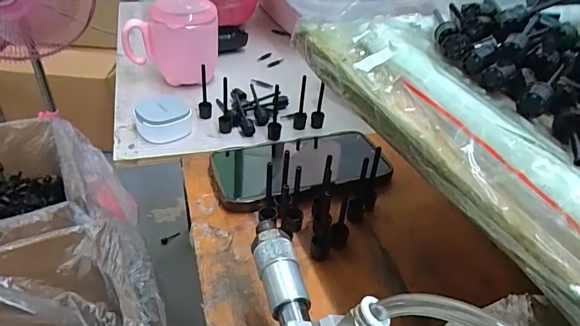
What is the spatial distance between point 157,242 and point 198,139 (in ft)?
2.92

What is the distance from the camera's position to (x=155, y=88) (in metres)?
0.53

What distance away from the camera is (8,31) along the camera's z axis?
2.831ft

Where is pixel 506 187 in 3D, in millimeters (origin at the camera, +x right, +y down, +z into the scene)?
(91, 10, 178)

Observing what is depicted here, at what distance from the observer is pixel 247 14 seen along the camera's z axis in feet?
2.22

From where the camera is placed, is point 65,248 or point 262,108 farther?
point 65,248

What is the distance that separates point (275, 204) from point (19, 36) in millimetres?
809

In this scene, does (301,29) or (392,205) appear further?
(392,205)

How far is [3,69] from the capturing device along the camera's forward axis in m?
1.37

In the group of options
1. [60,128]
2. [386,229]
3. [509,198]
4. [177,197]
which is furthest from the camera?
[177,197]

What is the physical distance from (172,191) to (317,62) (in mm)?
1122

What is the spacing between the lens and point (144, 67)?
0.55m

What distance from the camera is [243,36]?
25.07 inches

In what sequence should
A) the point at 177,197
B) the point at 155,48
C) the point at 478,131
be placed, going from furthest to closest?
the point at 177,197
the point at 155,48
the point at 478,131

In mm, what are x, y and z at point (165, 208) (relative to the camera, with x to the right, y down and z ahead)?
(-394, 144, 1351)

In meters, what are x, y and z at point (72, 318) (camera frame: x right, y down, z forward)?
(-0.350, 0.251, 0.686)

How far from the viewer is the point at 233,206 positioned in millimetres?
362

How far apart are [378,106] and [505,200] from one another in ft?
0.30

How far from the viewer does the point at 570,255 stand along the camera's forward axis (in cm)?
15.1

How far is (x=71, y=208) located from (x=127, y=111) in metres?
0.36

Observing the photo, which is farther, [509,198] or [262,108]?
[262,108]

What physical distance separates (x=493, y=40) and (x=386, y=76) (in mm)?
72

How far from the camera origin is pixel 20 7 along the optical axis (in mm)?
821
